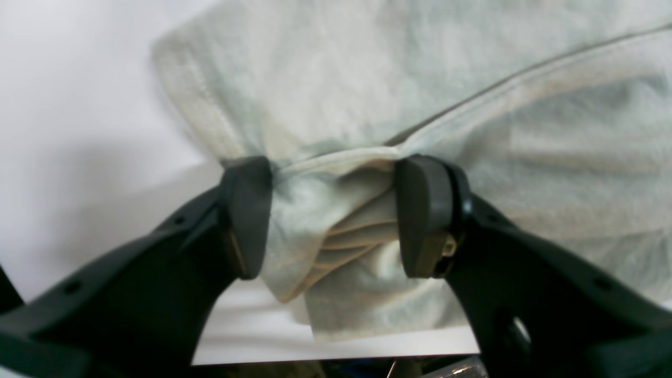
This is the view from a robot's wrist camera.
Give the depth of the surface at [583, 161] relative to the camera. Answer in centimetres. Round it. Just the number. 11
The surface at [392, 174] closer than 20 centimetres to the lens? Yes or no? yes
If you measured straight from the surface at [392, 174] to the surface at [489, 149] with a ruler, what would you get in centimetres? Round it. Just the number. 4
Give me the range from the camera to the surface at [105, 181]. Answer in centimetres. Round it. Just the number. 19
